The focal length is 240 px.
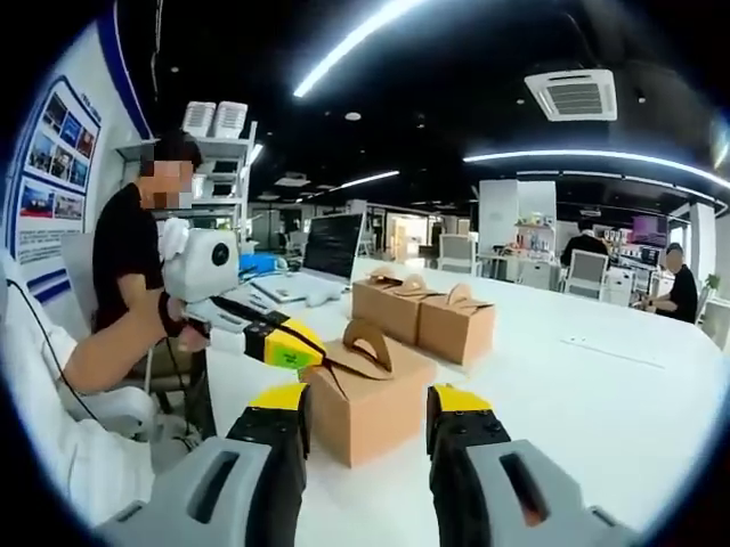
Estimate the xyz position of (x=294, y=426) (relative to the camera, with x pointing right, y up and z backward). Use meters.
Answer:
(-0.026, -0.053, -0.068)

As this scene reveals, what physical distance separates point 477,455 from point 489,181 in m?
5.817

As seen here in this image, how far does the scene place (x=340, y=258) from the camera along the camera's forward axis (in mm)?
832

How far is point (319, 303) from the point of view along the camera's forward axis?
2.065ft

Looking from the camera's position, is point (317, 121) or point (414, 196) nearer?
point (317, 121)

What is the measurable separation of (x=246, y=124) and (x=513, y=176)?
5.399 m

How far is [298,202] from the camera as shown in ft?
19.357

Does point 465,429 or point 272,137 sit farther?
point 272,137

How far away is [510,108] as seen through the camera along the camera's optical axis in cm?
206.7

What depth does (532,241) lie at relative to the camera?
3253mm

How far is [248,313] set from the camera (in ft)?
0.707

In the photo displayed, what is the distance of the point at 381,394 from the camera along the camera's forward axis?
0.160 metres

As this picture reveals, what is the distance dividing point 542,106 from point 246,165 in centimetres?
298.6

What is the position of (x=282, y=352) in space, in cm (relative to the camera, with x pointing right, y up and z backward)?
(-7.1, -6.4, -18.2)

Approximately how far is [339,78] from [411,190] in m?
3.573

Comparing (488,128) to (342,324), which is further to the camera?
(488,128)

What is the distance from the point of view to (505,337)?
0.427 metres

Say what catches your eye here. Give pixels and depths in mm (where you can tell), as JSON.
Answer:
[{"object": "white table", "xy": [593, 376]}, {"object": "laptop", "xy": [331, 251], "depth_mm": 882}, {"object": "brown paper box", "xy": [366, 399], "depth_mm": 152}, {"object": "black shirt", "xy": [126, 262]}]
